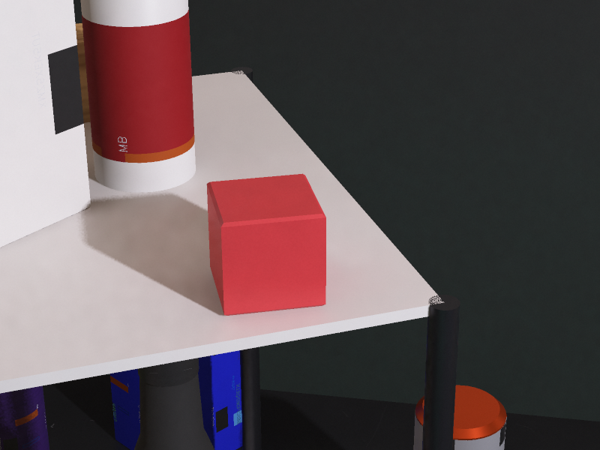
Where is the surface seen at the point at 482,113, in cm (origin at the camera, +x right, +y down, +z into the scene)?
(17.1, -10.4, 123.4)

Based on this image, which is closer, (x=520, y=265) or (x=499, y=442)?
(x=499, y=442)

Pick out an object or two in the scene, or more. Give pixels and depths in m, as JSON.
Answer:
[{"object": "block", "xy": [267, 244], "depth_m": 0.497}]

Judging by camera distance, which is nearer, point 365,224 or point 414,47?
point 365,224

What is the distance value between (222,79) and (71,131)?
18.6cm

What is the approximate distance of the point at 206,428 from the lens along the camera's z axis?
92.5cm

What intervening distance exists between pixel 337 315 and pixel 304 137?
77.8 centimetres

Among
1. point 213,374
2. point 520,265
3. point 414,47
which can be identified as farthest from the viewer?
point 520,265

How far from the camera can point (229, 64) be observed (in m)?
1.258

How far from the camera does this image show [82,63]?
2.213 ft

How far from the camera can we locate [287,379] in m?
1.405

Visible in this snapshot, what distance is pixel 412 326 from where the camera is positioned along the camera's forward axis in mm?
1349

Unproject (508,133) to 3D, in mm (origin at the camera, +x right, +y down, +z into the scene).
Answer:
(196, -86, 1238)

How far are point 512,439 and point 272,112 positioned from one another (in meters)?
0.382

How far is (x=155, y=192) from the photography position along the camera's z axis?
0.611m

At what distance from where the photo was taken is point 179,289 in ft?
1.731

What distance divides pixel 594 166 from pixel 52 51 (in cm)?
78.4

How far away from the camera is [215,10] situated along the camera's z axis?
1236mm
